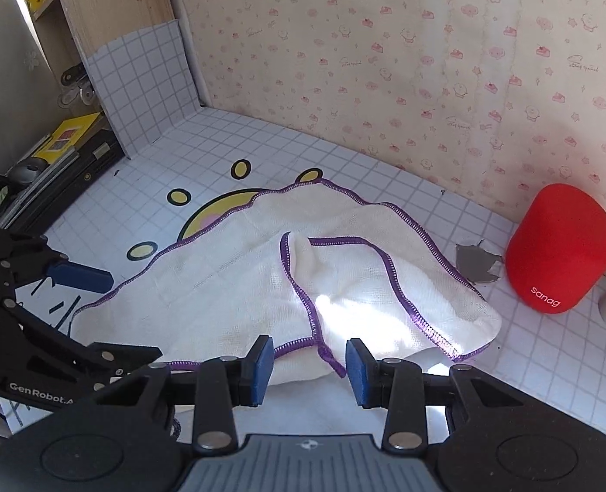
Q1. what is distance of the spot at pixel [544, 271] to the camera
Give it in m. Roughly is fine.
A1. 0.18m

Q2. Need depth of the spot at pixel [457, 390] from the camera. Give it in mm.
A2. 74mm

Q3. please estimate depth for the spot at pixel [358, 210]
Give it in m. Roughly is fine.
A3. 0.28m

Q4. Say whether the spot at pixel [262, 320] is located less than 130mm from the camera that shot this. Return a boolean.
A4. false

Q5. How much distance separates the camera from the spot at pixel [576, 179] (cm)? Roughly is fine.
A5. 18cm

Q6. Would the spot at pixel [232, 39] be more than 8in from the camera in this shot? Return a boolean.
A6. true

